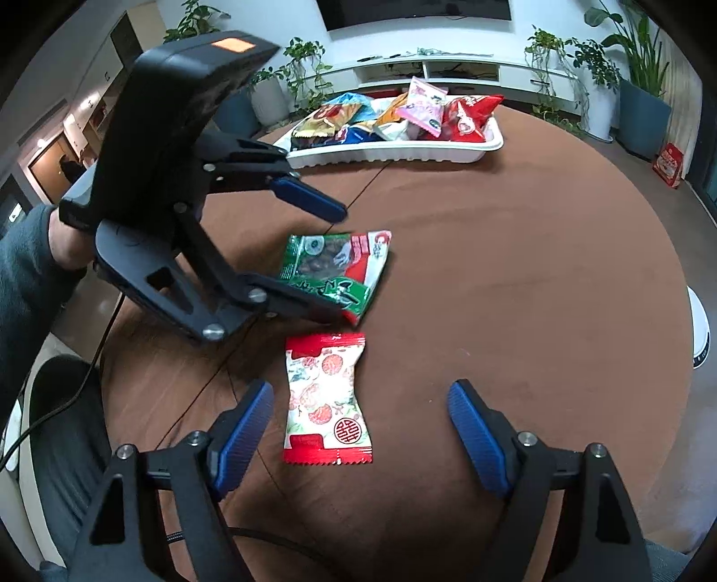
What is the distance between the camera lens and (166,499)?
115mm

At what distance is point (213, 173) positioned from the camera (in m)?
0.127

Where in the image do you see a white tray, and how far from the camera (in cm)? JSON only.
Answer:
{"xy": [404, 154], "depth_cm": 23.7}

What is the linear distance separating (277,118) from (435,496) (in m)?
2.529

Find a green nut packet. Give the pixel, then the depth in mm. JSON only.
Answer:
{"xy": [358, 255], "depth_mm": 176}

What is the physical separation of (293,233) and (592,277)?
237 mm

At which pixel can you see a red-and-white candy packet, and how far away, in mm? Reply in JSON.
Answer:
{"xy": [328, 398], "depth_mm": 127}

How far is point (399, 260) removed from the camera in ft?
0.591

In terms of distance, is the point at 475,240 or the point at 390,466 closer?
the point at 390,466

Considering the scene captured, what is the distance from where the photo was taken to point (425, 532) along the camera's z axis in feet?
0.298

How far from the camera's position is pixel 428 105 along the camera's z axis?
0.219m

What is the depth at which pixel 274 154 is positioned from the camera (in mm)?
163

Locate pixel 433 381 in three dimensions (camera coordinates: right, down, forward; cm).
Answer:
(3.7, 3.5, 13.2)

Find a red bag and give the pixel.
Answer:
[670, 163]

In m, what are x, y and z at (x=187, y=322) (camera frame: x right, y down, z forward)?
(-0.067, 0.004, 0.092)

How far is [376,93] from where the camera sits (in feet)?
5.096

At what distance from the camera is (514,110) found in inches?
12.35

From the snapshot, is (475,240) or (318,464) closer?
(318,464)

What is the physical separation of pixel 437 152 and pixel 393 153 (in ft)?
0.147

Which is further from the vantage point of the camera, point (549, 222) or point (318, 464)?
point (549, 222)

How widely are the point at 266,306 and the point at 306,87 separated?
2158 mm
